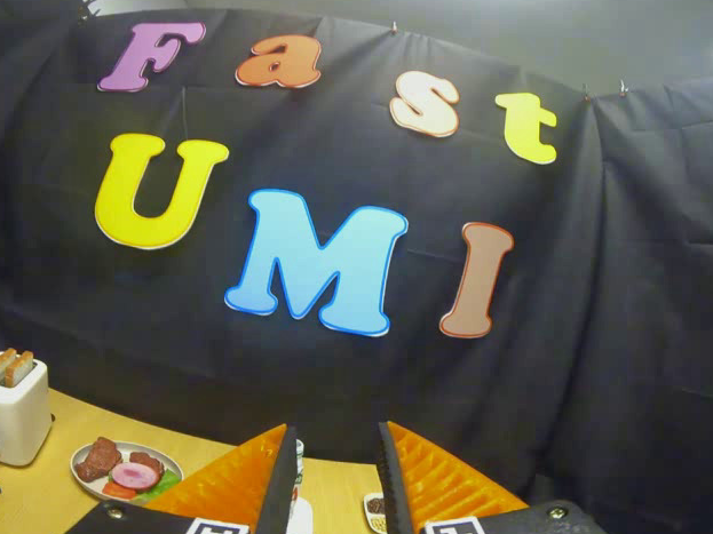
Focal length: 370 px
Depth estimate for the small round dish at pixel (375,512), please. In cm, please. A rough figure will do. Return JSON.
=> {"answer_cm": 53}
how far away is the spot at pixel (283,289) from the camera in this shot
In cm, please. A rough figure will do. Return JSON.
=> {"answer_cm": 71}
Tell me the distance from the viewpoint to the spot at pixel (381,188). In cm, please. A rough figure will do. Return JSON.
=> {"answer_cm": 75}
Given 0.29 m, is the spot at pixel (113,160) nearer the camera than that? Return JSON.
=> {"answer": false}
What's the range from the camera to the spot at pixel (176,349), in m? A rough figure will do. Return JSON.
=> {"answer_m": 0.67}
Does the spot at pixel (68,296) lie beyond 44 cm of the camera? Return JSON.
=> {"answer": true}
